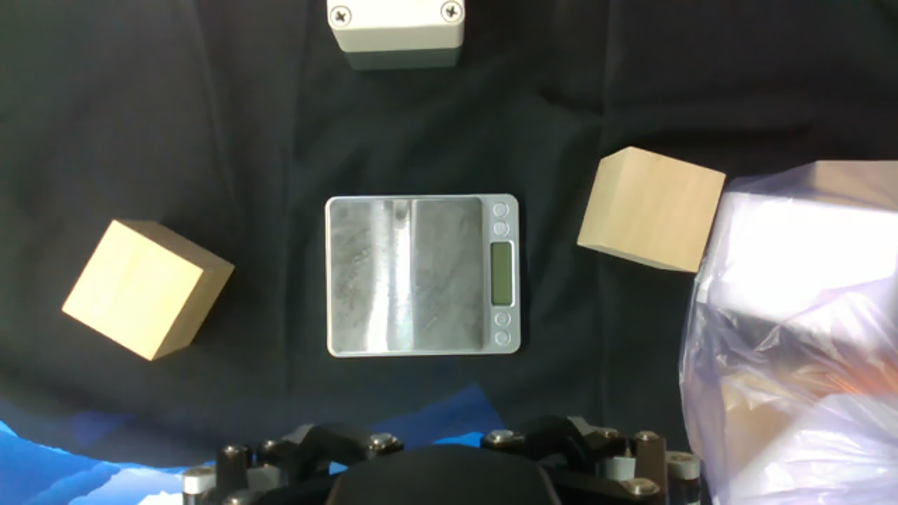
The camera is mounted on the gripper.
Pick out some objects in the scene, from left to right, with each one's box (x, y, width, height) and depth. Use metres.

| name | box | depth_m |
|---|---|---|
| wooden block | [63, 220, 170, 141] | 0.362 |
| silver digital scale | [326, 195, 196, 163] | 0.413 |
| wooden block | [578, 147, 147, 125] | 0.369 |
| clear plastic bag | [681, 161, 217, 344] | 0.325 |

